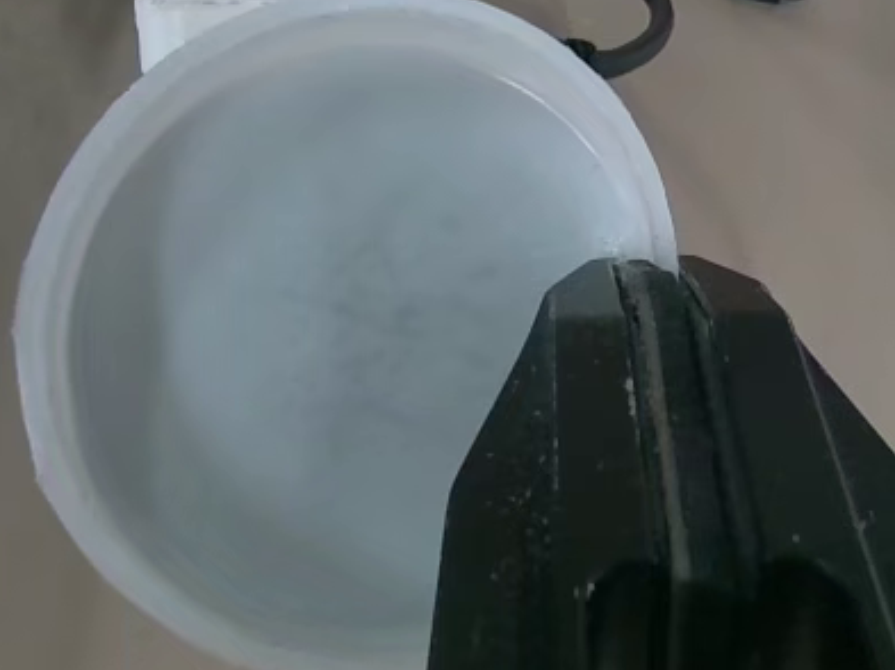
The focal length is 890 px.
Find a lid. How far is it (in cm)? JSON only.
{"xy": [340, 338], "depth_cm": 10.0}
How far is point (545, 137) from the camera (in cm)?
9.8
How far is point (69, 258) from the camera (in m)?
0.080
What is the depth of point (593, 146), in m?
0.097
